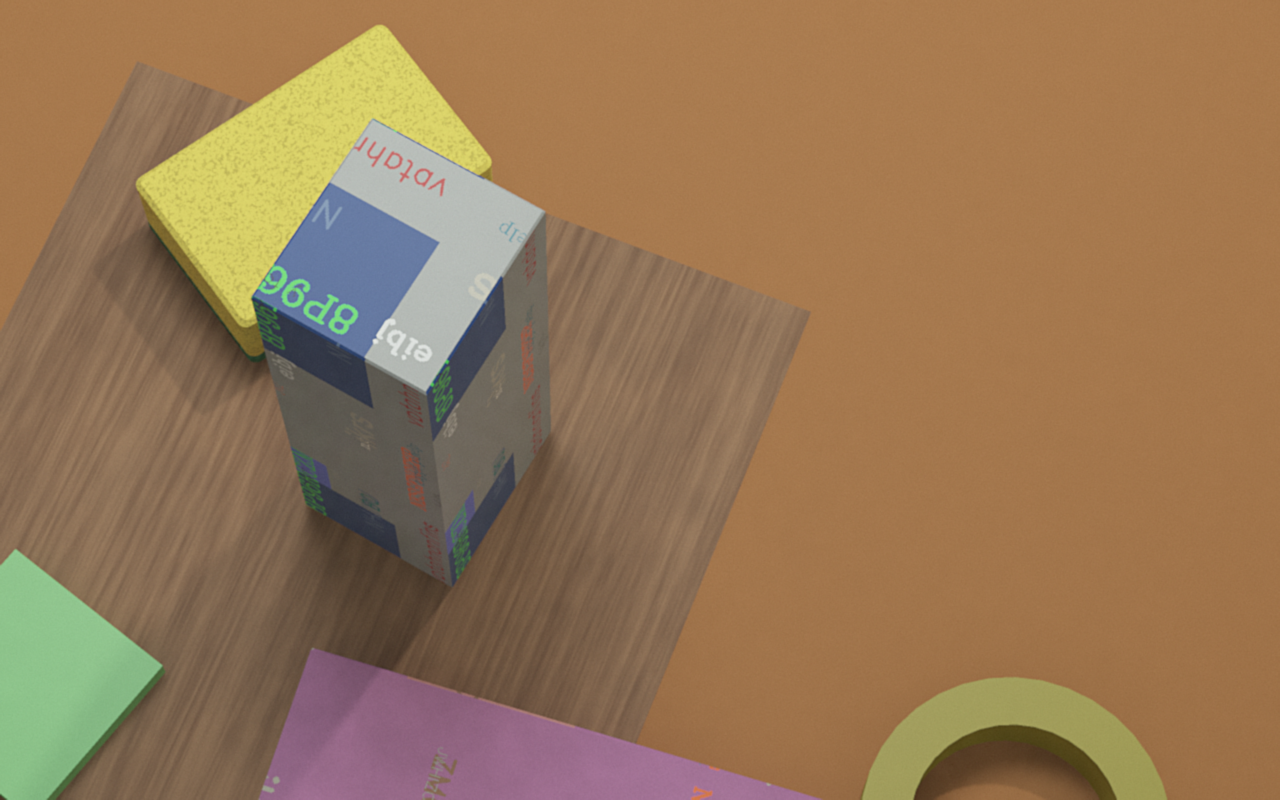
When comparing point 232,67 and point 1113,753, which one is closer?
point 1113,753

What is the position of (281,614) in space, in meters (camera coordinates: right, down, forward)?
(-0.133, 0.079, 1.129)

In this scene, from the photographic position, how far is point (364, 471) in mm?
1057

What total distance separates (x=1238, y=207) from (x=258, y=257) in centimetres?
38.1

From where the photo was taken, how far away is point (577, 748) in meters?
1.10

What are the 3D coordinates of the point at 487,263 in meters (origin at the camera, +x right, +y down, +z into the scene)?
(-0.048, -0.043, 0.956)

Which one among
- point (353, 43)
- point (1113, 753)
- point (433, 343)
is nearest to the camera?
point (433, 343)

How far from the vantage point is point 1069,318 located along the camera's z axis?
3.859 feet

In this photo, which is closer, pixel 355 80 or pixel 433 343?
pixel 433 343

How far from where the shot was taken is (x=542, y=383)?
1.09m

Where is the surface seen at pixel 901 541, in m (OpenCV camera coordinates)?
(0.098, 0.053, 1.144)

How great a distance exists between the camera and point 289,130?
1.15m

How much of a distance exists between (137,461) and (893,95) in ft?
1.08

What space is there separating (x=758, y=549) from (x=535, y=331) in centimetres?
15.2

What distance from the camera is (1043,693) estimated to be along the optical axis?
1100mm

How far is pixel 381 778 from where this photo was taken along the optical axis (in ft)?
3.58

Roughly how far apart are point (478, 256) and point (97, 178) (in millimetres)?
285

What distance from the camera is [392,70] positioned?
3.816ft

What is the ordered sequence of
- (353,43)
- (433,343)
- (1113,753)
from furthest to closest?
(353,43) > (1113,753) > (433,343)

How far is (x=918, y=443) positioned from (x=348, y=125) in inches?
9.73

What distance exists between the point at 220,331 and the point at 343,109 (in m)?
0.10

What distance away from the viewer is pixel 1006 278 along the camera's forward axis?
1182 mm
